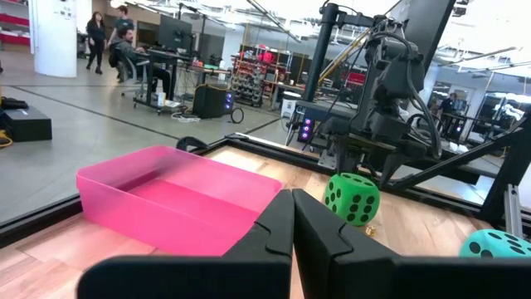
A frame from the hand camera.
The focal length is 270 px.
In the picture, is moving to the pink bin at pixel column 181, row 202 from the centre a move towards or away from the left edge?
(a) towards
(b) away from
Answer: a
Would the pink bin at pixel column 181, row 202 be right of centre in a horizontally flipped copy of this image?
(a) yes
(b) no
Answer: a
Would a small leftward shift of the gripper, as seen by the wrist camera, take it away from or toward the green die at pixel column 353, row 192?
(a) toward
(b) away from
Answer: b
